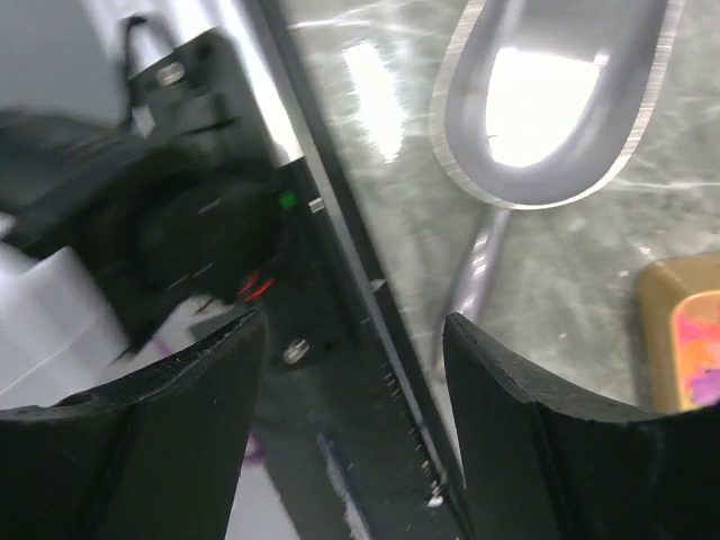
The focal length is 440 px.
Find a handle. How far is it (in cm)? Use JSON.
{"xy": [468, 297], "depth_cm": 24.6}
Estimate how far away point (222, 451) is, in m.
0.107
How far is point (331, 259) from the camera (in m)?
0.263
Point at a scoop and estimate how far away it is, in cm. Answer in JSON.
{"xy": [546, 92], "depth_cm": 21.0}
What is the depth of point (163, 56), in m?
0.262
